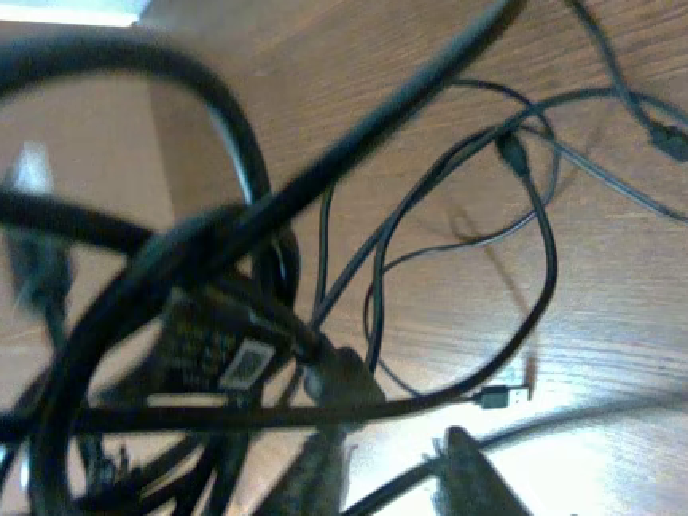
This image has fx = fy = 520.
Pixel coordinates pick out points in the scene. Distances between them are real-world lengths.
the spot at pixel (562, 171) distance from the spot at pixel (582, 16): 7.5cm.
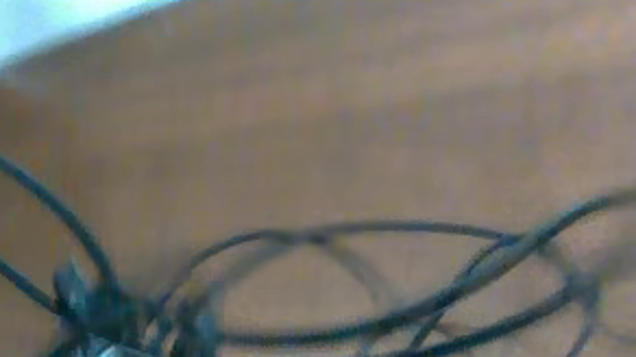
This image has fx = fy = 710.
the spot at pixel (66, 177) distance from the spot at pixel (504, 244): 52.1cm.
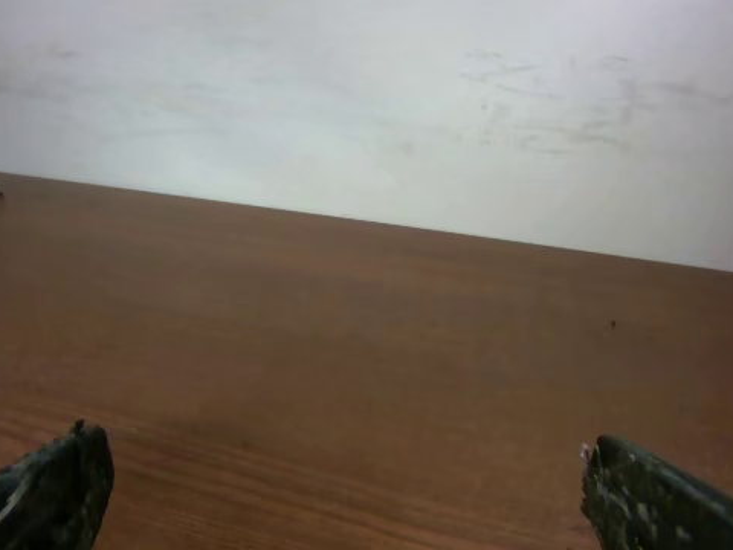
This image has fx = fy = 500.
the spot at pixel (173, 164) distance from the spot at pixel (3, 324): 32.5cm.
